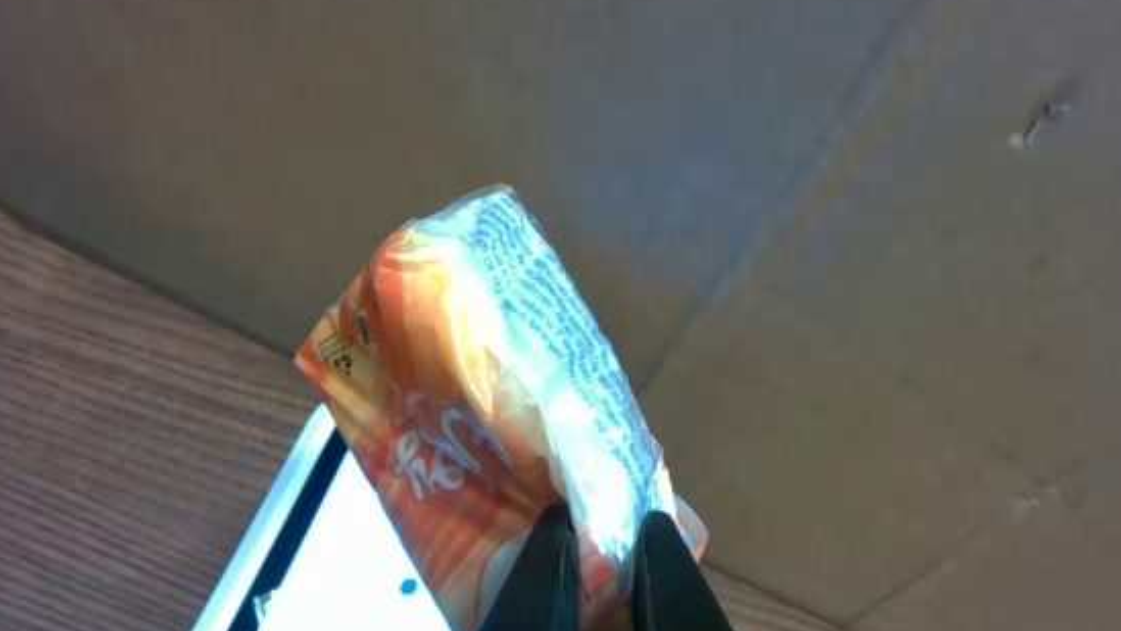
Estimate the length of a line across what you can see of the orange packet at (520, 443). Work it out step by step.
Physical size ≈ 4.1 cm
Edge pixels: (392, 519), (625, 383)
Size in the image = √((625 - 392)² + (519 - 383)²) = 270 px
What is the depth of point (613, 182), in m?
0.217
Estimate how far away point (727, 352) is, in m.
0.246
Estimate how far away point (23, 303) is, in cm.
25.5
